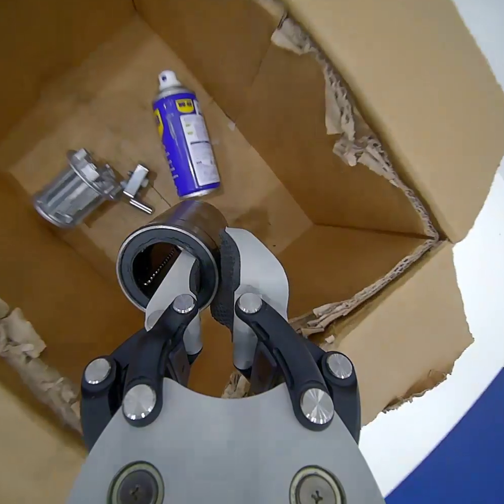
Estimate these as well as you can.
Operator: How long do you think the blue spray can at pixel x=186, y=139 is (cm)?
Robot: 12.2
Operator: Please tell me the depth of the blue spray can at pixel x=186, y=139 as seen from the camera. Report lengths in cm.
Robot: 22.3
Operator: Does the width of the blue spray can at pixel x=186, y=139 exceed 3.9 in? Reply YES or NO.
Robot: NO
